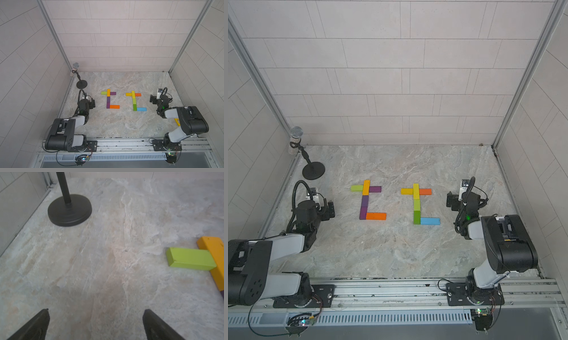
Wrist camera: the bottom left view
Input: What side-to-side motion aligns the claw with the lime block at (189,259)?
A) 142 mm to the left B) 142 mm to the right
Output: B)
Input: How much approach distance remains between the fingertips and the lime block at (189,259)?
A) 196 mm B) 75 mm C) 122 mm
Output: B)
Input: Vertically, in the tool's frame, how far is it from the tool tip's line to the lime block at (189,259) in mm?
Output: 11 mm up
